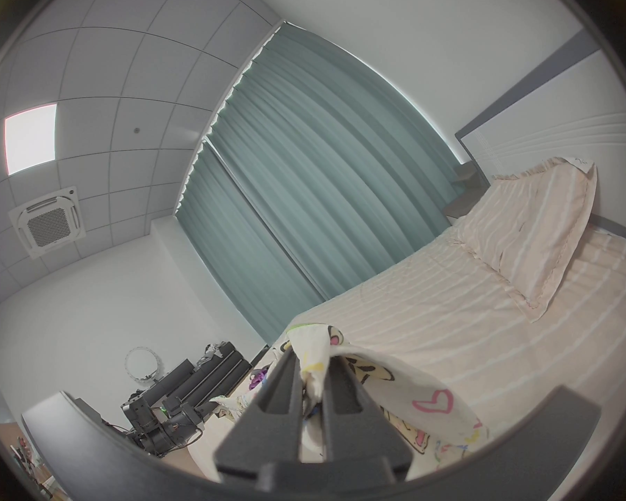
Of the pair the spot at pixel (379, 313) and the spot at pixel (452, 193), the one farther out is the spot at pixel (452, 193).
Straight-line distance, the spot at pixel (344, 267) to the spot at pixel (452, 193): 1.2 metres.
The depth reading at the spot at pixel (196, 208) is 2.4 metres.
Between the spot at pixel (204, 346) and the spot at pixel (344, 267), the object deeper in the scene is the spot at pixel (204, 346).
